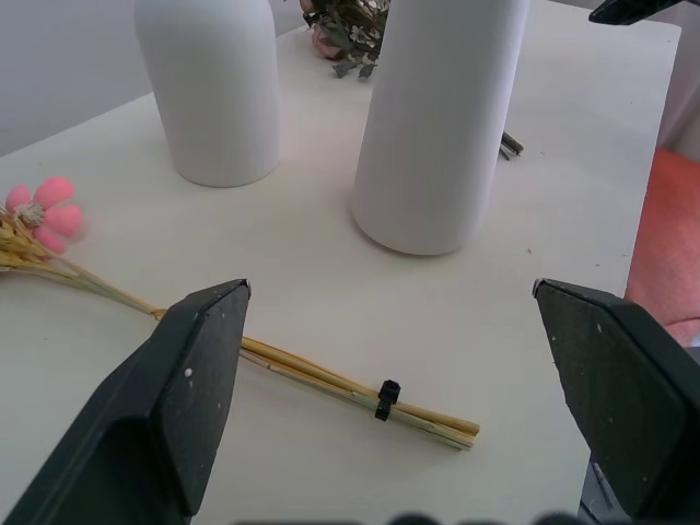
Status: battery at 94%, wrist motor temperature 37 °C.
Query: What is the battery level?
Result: The battery is at 94%.
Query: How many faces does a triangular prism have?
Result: A triangular prism has five faces.
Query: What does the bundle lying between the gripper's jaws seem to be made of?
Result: It seems to be made of dried plant stems.
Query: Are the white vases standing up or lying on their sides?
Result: Both white vases are standing upright.
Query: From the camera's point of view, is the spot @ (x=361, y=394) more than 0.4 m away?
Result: No.
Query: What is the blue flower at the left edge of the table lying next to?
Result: The flower at the left edge is pink, not blue, and it lies next to a bundle of dried stalks.
